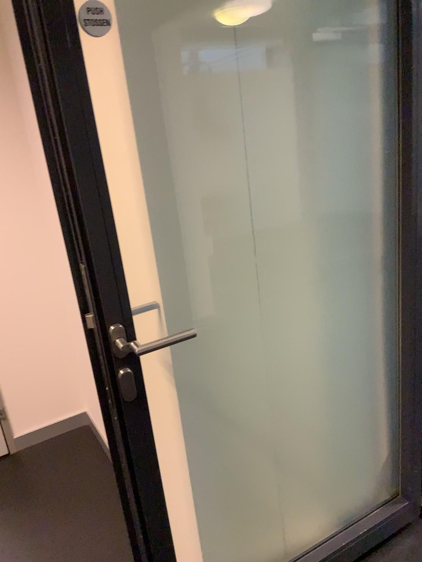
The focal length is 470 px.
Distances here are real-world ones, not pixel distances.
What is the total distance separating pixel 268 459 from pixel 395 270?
2.31 feet

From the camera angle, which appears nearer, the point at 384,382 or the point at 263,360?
the point at 263,360

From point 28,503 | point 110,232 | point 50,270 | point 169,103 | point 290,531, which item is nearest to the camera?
point 110,232

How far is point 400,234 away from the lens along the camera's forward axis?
1427 millimetres

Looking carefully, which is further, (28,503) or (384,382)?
(28,503)

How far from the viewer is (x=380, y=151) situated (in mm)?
1363

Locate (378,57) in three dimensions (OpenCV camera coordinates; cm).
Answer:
(45, -59, 126)

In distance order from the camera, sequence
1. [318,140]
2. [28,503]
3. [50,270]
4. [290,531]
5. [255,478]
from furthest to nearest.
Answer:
[50,270] → [28,503] → [290,531] → [255,478] → [318,140]

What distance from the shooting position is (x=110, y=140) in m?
1.08

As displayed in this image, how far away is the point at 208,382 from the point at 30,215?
139 centimetres

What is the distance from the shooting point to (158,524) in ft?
3.63

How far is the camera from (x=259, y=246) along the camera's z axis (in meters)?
1.23

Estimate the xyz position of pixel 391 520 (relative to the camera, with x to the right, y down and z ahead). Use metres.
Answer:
(0.62, 0.84, 1.60)

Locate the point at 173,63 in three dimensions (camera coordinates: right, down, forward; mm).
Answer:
(-79, -462, 1020)

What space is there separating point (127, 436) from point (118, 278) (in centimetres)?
36

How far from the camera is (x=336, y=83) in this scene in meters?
1.25

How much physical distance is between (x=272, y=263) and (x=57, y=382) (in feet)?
5.54

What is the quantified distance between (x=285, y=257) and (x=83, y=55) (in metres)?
0.70

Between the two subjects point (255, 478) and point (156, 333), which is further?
point (255, 478)

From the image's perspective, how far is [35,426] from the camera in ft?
8.14

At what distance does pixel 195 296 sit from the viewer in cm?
117

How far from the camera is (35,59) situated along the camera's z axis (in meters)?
0.82

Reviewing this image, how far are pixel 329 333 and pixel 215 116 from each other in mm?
738
